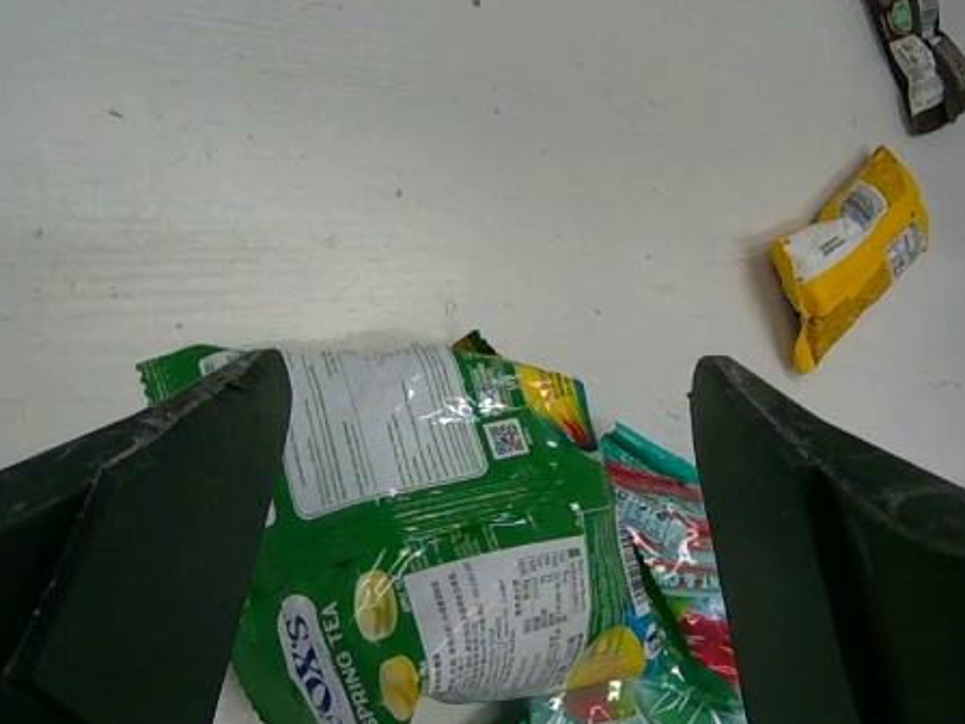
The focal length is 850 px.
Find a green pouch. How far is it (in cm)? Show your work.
Pixel: (421, 507)
Opposite edges: (394, 349), (443, 701)
Size in pixels = √((443 − 394)² + (701 − 349)²) = 355 px
Real size ≈ 10.0 cm
Depth = focal length × real size ÷ size in pixels = 850 × 10.0 ÷ 355 = 23.9 cm
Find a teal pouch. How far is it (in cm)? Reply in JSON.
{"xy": [675, 628], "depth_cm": 29.9}
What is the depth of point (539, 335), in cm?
32.6
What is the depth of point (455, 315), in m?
0.308
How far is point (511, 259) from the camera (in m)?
0.324
